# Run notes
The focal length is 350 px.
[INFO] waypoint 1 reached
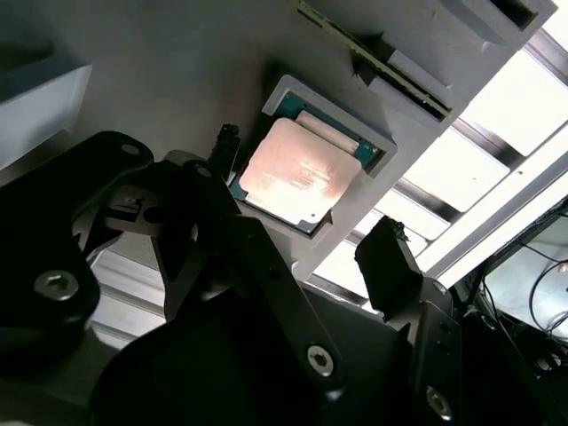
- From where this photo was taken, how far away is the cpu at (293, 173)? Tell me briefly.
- Estimated at 152 mm.
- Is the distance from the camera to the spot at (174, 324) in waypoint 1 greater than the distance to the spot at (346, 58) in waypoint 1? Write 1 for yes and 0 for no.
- 0
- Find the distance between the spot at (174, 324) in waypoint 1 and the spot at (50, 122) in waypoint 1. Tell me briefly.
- Approximately 116 mm.
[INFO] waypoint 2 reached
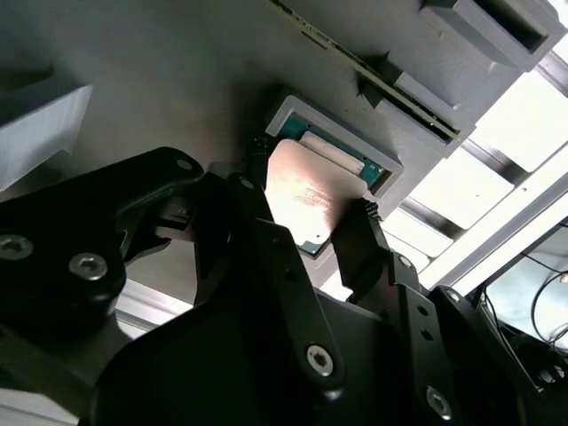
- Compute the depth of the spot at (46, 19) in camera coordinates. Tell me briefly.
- About 128 mm from the camera.
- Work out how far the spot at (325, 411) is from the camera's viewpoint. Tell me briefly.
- Its depth is about 58 mm.
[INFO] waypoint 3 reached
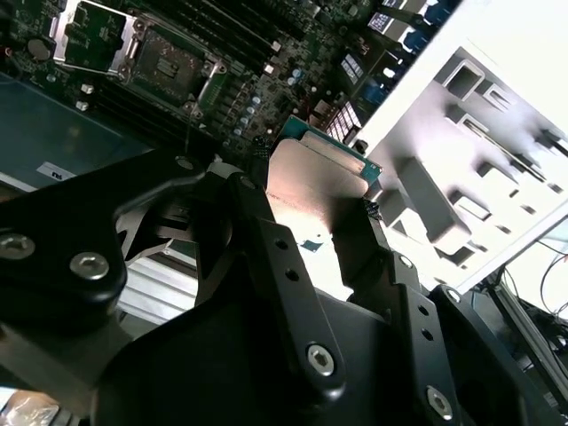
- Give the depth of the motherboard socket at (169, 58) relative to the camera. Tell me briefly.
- Somewhere near 347 mm.
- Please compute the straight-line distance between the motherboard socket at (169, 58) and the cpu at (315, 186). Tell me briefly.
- Roughly 275 mm in a straight line.
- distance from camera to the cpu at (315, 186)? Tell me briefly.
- It's about 147 mm away.
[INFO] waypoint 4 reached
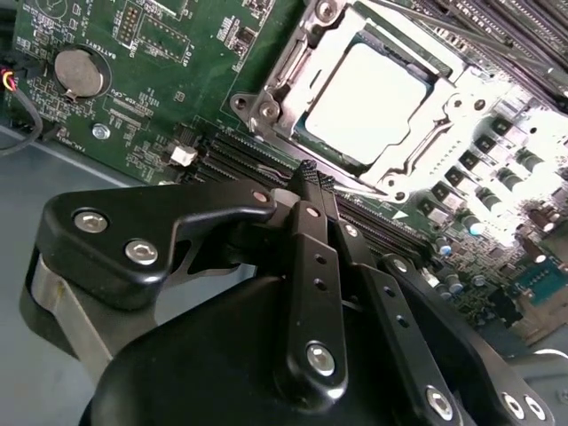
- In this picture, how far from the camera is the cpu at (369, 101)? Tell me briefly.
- I'd estimate 153 mm.
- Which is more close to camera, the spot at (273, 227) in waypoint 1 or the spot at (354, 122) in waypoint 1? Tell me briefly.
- The nearer one is the spot at (354, 122) in waypoint 1.
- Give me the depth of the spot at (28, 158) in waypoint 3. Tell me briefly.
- That's 288 mm.
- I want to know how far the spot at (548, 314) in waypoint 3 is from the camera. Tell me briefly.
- Estimated at 1703 mm.
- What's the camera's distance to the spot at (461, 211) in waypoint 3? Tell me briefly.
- Roughly 459 mm from the viewpoint.
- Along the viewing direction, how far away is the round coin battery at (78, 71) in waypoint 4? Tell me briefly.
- Estimated at 149 mm.
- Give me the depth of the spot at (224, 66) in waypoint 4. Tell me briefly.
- About 153 mm.
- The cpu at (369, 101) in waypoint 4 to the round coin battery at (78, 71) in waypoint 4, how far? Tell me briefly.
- Around 126 mm, point to point.
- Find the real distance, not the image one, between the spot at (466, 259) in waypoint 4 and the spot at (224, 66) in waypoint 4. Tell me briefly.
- Around 173 mm, point to point.
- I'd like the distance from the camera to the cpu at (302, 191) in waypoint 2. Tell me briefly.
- Approximately 144 mm.
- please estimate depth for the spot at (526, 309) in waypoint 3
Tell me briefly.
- I'd estimate 1692 mm.
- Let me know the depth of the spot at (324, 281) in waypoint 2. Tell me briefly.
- Looks like 196 mm.
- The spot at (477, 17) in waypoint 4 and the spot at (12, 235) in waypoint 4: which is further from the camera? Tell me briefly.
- Probably the spot at (12, 235) in waypoint 4.
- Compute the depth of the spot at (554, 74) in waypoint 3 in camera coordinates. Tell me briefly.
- Its depth is about 366 mm.
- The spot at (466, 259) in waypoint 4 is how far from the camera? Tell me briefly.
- Approximately 209 mm.
